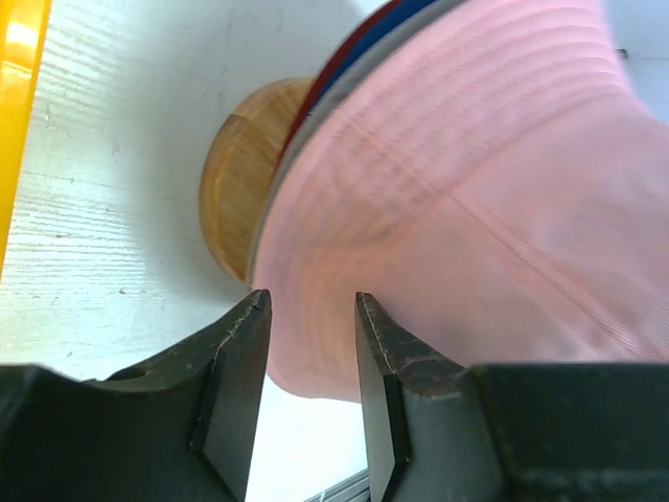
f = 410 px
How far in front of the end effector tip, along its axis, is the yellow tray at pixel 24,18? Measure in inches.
1.9 in
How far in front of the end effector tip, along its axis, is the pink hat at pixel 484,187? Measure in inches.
0.9 in
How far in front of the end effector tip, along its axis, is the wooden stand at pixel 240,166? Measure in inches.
4.2 in
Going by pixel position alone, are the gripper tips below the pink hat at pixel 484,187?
yes
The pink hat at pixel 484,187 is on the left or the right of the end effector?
right
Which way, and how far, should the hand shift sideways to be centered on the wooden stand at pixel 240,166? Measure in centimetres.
4.5 cm to the left
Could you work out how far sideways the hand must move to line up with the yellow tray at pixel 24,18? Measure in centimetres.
8.4 cm to the left
